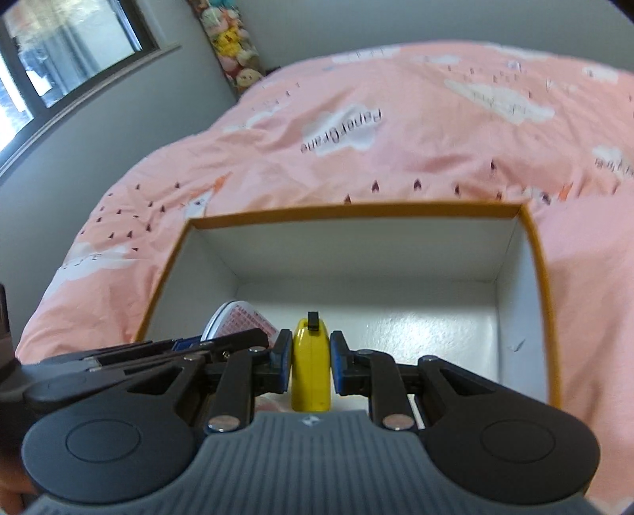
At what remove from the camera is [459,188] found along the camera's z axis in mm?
297

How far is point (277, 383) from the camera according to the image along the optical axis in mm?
95

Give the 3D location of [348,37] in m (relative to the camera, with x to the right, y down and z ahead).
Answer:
(0.221, -1.421, 1.424)

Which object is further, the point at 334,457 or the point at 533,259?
the point at 533,259

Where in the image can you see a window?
(60,59)

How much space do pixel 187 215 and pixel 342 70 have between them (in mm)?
462

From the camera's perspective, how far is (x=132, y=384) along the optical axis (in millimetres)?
65

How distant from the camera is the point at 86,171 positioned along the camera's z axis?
0.99 metres

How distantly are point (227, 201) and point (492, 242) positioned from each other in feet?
1.25

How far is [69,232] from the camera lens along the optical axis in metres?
0.96

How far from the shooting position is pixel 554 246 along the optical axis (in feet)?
0.65

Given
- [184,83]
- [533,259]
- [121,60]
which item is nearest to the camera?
[533,259]

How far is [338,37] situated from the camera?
1441 mm

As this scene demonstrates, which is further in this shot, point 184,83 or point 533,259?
point 184,83

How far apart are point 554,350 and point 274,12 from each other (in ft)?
6.97

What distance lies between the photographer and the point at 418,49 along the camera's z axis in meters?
0.74

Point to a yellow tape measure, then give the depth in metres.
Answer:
(311,368), 0.123 metres

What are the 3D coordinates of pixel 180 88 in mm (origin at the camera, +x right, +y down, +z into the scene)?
(-780, -1051, 1402)

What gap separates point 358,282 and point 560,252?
0.666ft
